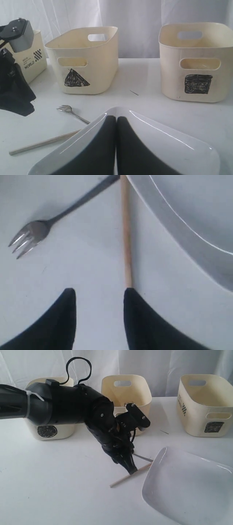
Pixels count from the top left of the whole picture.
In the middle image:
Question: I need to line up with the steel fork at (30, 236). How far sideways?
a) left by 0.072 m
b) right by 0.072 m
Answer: a

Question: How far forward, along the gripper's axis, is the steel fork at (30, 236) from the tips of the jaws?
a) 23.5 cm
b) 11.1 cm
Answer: b

